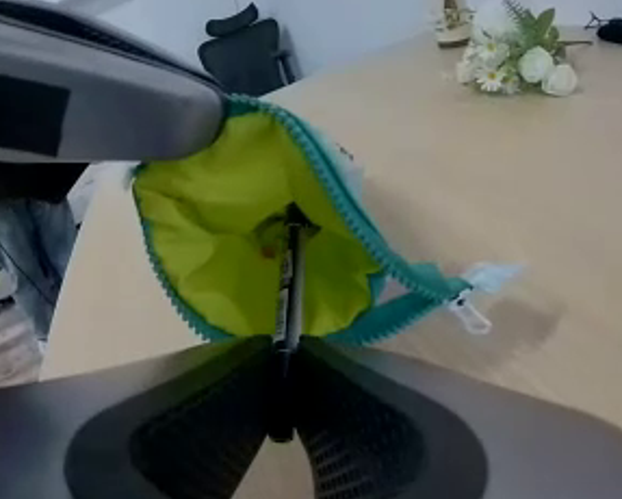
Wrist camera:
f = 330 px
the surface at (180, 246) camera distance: 4.7 in
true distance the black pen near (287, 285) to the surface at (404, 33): 45.4 in
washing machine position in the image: no washing machine in view
